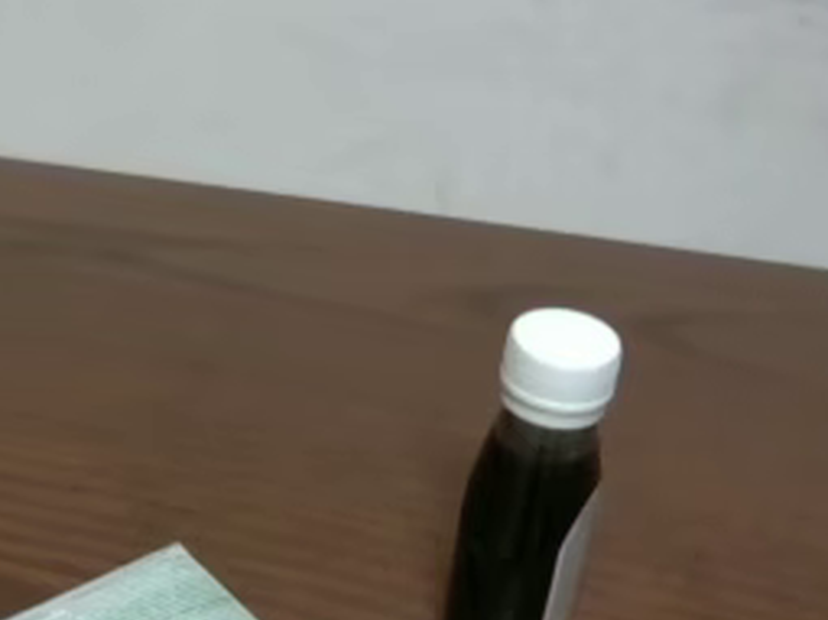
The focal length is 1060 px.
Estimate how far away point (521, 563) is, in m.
0.294
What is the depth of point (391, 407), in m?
0.448
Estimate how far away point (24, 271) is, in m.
0.539
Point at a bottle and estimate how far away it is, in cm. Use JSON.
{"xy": [527, 511], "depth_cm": 28.7}
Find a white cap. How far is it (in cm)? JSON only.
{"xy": [563, 345], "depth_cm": 27.1}
